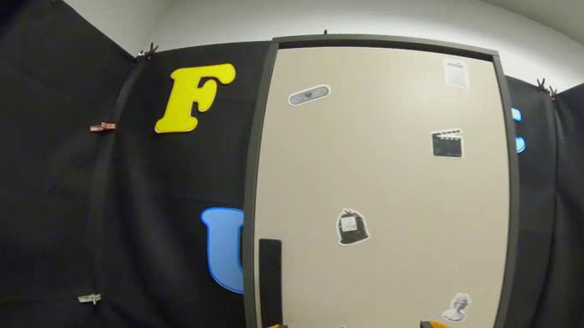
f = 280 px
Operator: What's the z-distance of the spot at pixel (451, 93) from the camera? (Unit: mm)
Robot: Approx. 359 mm
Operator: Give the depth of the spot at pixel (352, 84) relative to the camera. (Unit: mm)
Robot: Approx. 400 mm
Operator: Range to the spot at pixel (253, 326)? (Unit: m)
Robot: Approx. 0.337 m
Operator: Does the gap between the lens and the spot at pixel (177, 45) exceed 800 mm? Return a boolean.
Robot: True
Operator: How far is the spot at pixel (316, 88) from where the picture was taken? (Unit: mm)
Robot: Approx. 413 mm
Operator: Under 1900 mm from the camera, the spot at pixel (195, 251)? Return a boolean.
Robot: True
